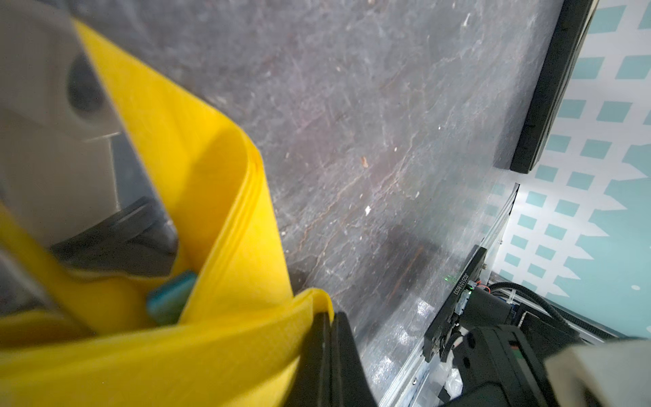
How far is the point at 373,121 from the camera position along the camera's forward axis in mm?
96

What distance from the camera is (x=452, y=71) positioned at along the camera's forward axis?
0.432 ft

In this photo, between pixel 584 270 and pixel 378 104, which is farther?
pixel 584 270

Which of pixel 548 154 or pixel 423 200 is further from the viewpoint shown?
pixel 548 154

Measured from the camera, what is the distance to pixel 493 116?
218mm

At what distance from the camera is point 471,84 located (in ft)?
0.513

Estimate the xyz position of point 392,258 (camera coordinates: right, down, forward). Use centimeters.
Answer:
(4.2, 3.8, 15.2)

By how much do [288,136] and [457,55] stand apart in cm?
12.1

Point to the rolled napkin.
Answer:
[226, 197]

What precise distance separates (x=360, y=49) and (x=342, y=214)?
6.0 centimetres

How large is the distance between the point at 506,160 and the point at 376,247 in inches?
12.23

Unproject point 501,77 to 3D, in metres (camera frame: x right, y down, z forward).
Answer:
(0.151, -0.098, 0.200)

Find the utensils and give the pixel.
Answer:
[172, 297]

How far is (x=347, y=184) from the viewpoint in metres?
0.097

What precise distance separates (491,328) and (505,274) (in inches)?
25.05

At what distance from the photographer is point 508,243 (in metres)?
0.582

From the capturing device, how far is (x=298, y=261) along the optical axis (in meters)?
0.091

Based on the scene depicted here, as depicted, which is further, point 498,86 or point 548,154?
point 548,154

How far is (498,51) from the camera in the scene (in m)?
0.174
